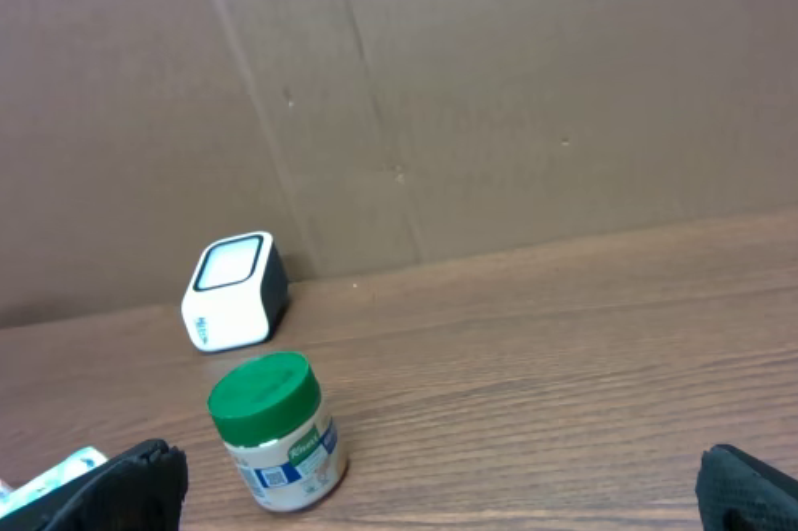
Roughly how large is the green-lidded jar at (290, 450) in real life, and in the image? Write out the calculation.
Actual span ≈ 10.1 cm
Edges: (246, 362), (316, 501)
Apparent span = √((316 - 246)² + (501 - 362)²) = 156 px
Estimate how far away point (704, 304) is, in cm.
43.9
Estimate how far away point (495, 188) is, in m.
0.603
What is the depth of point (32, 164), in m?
0.682
